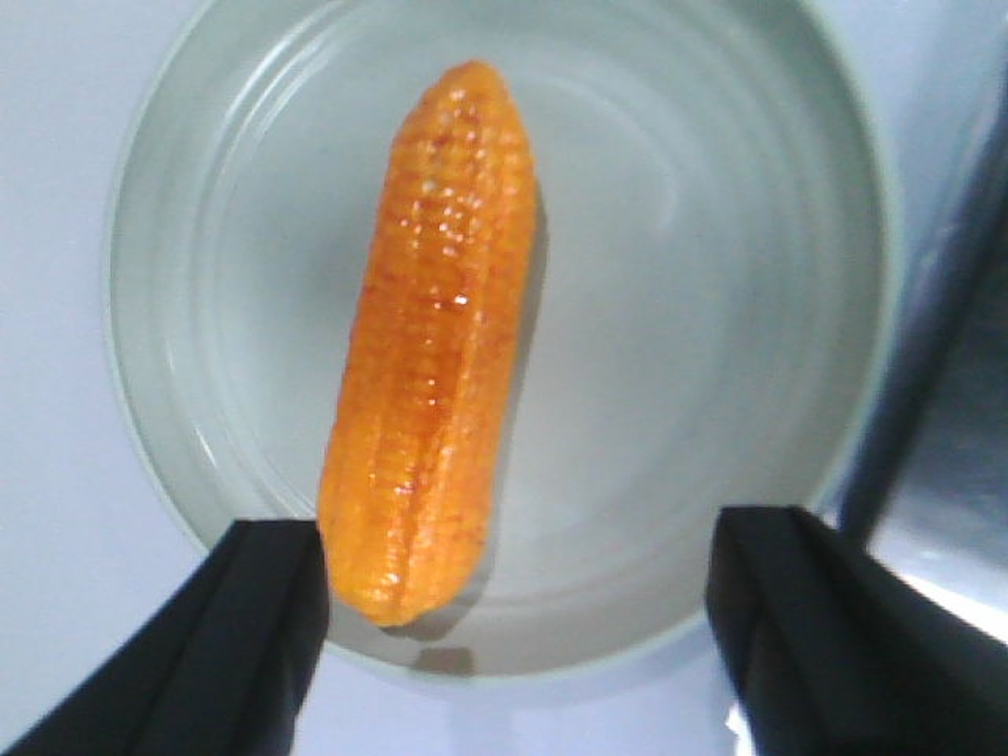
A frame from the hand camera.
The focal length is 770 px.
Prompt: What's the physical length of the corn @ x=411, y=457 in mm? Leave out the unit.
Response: 133

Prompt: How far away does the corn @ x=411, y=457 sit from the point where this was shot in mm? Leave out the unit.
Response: 179

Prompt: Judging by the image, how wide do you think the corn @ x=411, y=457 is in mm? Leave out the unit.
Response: 39

